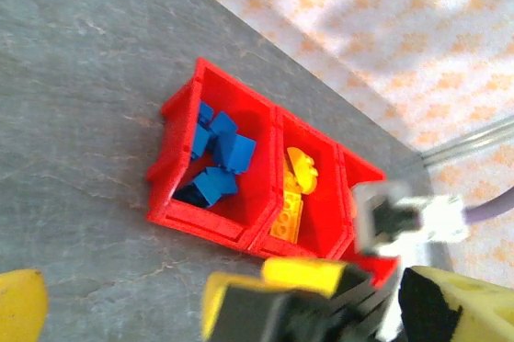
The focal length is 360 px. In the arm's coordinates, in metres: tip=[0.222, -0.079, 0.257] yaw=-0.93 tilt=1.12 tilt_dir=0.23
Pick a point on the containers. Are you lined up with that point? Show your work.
Containers: at (203, 217)
Where the gripper would land, going straight down: (10, 333)
Offset right in the image: about 0.142 m
Offset up in the image: about 0.109 m
Image right, in the arm's axes = (cos(yaw), sin(yaw)) = (cos(-0.93), sin(-0.93)) = (0.598, -0.802)
Image up, in the arm's axes = (-sin(yaw), cos(yaw)) = (0.802, 0.598)
Move = offset right * image right + offset up * image up = 0.142 * (0.598, -0.802) + 0.109 * (0.802, 0.598) = (0.172, -0.049) m
Goal = tip + move = (0.222, -0.079) + (0.172, -0.049) = (0.394, -0.128) m
Length of the move = sqrt(0.172^2 + (-0.049)^2) = 0.179 m
Lined up (within 0.02 m)? 0.179 >= 0.02, so no
